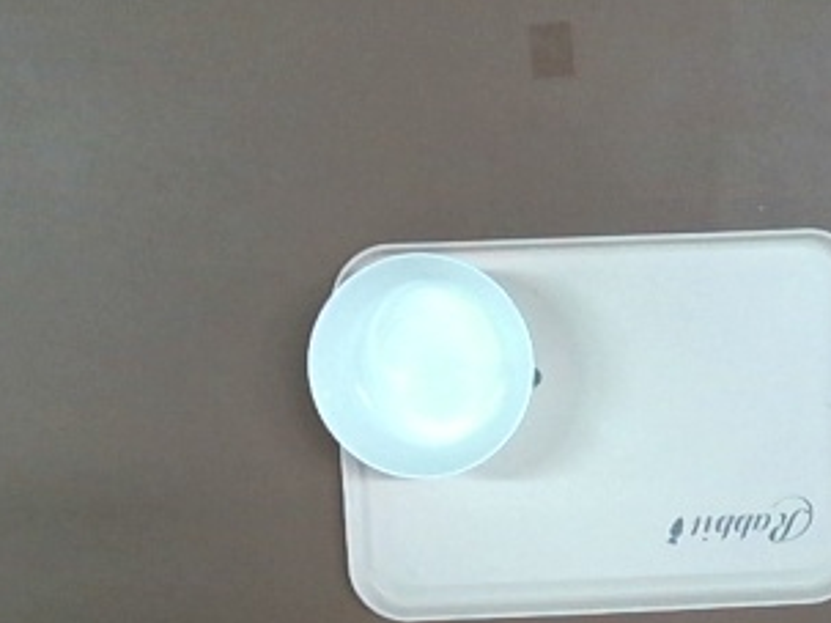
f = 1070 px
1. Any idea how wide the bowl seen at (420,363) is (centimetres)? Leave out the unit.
11.8
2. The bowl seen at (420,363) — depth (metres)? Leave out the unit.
0.597
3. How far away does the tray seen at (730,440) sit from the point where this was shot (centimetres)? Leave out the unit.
62.3
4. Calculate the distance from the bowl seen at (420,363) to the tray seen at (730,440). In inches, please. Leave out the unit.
7.3
